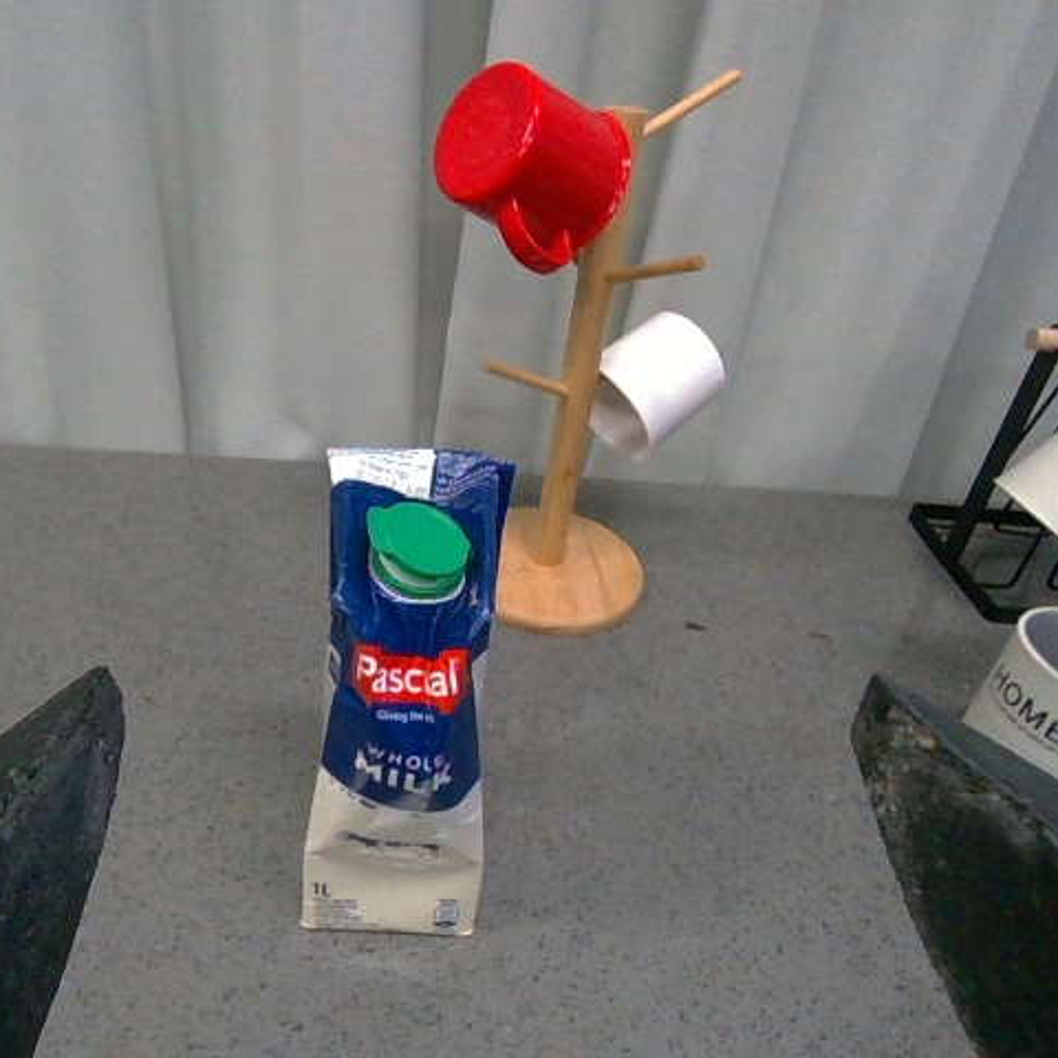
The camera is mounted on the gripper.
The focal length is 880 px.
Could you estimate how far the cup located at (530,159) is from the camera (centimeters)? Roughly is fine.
39 centimeters
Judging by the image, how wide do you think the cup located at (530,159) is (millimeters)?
92 millimeters
